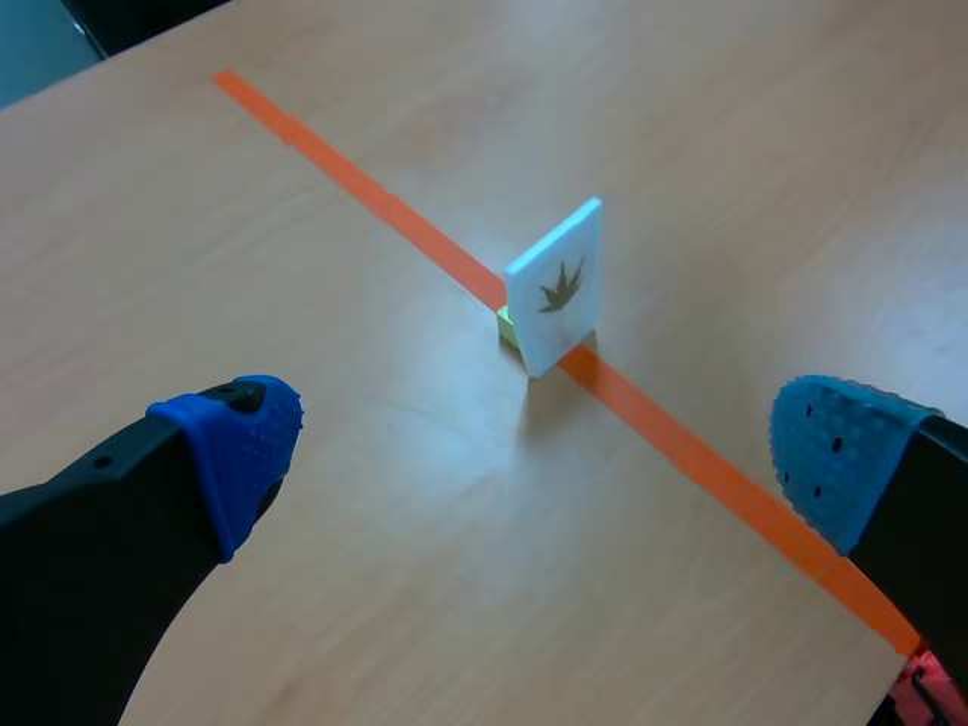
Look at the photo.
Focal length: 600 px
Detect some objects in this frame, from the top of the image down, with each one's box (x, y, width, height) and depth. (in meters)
1. orange tape strip: [213, 71, 707, 584], 0.278 m
2. white square tile: [505, 198, 97, 180], 0.274 m
3. small green block: [496, 306, 23, 43], 0.322 m

